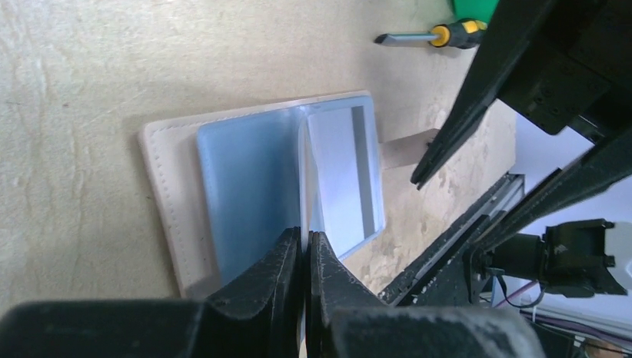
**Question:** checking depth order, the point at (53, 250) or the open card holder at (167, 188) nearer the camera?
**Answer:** The point at (53, 250).

